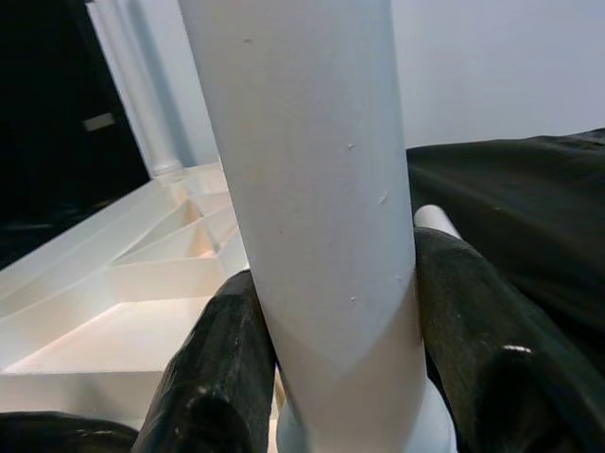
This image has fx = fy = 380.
Point (248,168) is at a depth of 6.5 cm.
Relative to the camera, point (364,412) sits at a depth of 7.7 cm.
As far as I can tell, point (427,412) is 8.4 cm from the camera.
